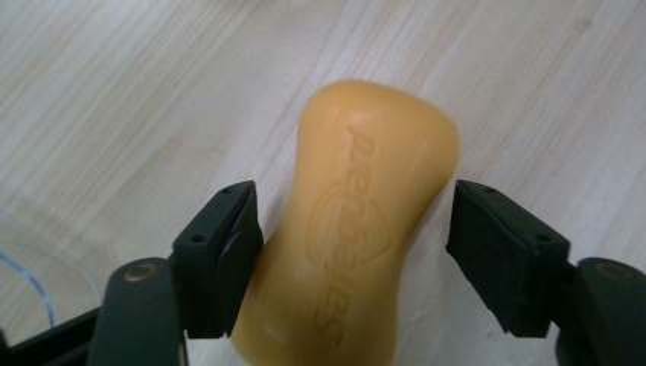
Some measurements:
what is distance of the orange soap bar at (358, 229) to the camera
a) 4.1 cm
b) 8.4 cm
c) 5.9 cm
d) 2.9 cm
b
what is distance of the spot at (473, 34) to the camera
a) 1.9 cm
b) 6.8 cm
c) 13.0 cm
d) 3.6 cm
c
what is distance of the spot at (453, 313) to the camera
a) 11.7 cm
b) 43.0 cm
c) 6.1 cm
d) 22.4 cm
a
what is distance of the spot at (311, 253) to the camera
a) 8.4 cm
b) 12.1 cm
a
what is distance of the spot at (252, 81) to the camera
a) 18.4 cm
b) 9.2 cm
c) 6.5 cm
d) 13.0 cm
d
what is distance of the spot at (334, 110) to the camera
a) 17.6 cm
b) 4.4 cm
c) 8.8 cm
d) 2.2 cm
c
